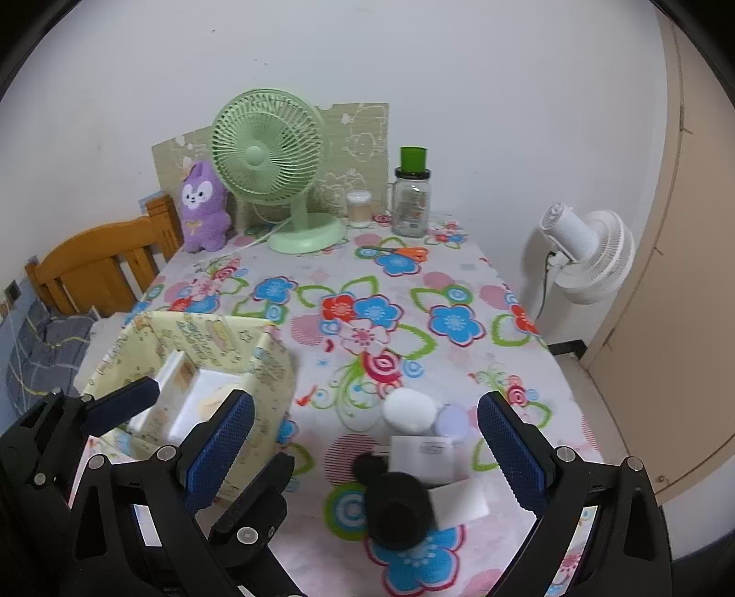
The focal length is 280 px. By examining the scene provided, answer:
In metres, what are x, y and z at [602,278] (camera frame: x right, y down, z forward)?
(0.571, -0.086, 0.496)

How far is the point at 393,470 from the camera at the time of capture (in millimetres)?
213

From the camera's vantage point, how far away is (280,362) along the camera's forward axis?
26.4cm

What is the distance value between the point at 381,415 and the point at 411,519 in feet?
0.401

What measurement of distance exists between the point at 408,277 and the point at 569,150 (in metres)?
0.666

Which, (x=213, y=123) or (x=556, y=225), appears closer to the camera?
(x=213, y=123)

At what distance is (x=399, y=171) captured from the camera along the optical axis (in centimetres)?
50.3

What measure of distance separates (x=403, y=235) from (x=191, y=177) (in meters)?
0.518

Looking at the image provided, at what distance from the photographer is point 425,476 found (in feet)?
0.680

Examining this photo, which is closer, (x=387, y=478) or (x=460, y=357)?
(x=387, y=478)

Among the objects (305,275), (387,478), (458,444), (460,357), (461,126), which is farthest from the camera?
(461,126)

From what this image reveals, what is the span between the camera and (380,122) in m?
0.535

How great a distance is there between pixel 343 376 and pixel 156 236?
671 mm

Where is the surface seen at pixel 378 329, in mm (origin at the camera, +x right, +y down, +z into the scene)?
(18, 21, 377)

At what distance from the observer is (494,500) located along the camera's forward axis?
200 mm

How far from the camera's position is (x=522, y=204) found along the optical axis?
67.7 centimetres

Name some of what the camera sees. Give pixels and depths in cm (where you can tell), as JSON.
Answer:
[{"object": "lilac disc", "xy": [452, 420], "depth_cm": 26.1}, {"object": "white floor fan", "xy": [583, 248], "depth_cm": 55.3}, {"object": "white carton", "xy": [422, 459], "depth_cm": 21.9}, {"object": "green desk fan", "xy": [271, 160], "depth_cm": 38.3}, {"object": "wooden chair", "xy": [105, 261]}, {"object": "green lid", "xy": [413, 160], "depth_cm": 47.8}]

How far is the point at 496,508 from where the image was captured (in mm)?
194
